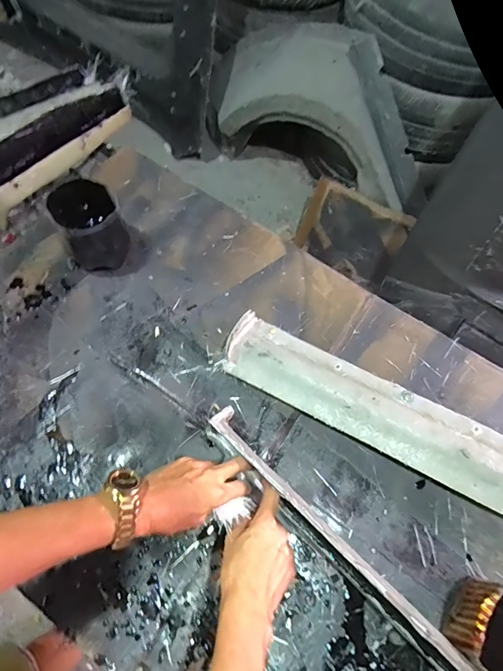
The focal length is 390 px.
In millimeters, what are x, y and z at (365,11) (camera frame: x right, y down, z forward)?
(349, -990, 1192)

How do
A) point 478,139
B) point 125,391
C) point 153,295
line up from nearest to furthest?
point 125,391 → point 153,295 → point 478,139

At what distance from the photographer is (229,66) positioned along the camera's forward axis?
5.007 ft

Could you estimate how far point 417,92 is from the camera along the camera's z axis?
125.3cm

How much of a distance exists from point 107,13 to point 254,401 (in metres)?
1.858

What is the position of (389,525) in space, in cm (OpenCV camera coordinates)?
(19.4, 26.6, 54.7)

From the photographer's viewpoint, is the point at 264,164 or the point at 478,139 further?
the point at 264,164

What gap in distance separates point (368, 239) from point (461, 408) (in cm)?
92.7

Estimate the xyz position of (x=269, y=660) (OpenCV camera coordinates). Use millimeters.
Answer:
(22, 393, 471)

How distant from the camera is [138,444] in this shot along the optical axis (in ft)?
1.841

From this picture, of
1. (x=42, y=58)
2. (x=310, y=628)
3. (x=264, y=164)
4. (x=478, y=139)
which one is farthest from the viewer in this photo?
(x=42, y=58)

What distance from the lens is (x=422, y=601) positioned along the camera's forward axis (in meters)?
0.504

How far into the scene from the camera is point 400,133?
4.278 feet

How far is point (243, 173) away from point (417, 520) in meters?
1.513

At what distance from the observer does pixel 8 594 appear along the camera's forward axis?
1.128 m

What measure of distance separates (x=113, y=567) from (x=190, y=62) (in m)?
1.573

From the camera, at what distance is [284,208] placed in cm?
160.7

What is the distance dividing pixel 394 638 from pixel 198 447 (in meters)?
0.341

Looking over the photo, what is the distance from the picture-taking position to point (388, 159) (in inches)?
50.58

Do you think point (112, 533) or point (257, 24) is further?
point (257, 24)

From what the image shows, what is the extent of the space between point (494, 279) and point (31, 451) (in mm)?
1111

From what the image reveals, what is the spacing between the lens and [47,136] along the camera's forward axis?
691mm

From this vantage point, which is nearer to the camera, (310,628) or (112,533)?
(112,533)
